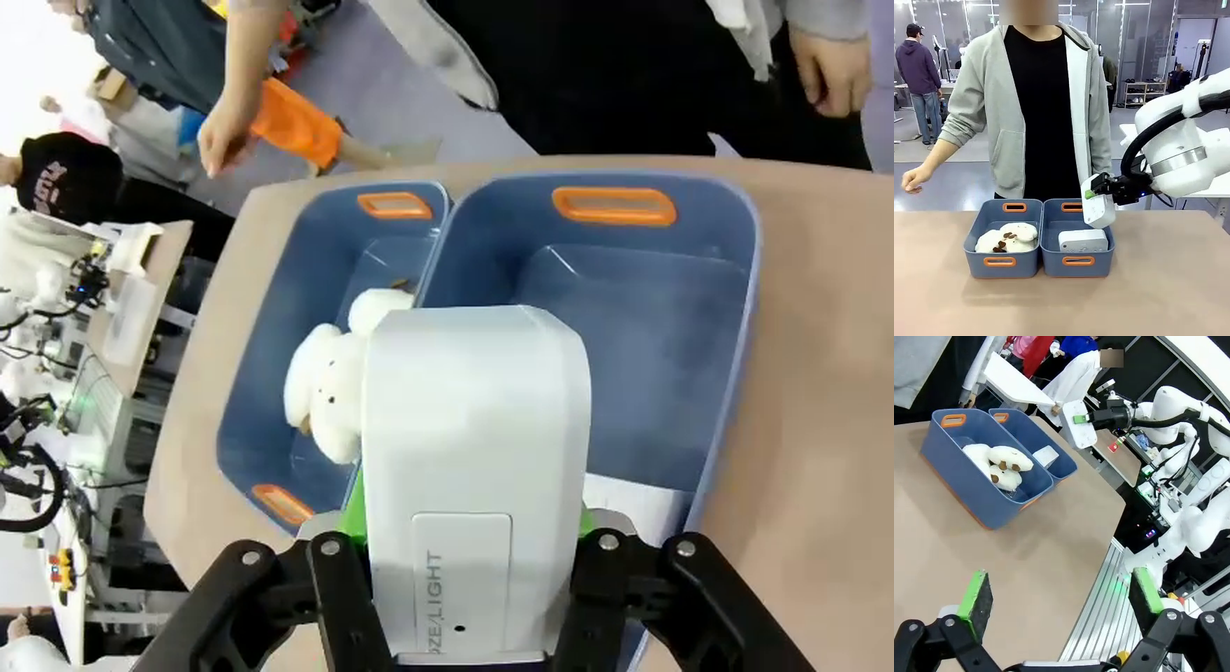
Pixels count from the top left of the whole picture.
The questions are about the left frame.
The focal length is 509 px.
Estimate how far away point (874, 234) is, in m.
0.236
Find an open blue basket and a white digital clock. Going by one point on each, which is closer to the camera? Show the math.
Open blue basket: at (725, 280), depth ≈ 28.9 cm
White digital clock: at (476, 475), depth ≈ 9.2 cm
Depths: 9.2 < 28.9
Answer: white digital clock
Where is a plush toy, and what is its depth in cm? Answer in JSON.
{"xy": [323, 394], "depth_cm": 35.1}
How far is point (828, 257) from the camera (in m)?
0.255
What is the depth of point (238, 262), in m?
0.746
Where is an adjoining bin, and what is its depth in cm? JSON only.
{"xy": [280, 377], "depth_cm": 48.0}
